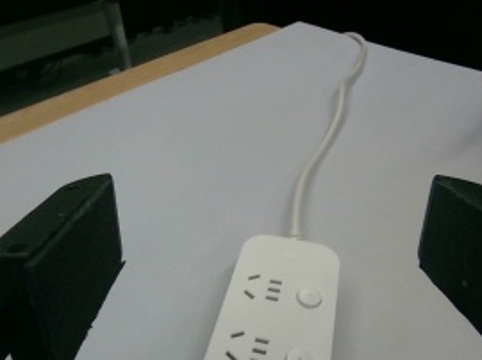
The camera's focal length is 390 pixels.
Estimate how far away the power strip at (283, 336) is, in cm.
22.5
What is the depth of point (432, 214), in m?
0.098
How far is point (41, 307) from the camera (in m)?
0.069
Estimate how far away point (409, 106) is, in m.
0.480
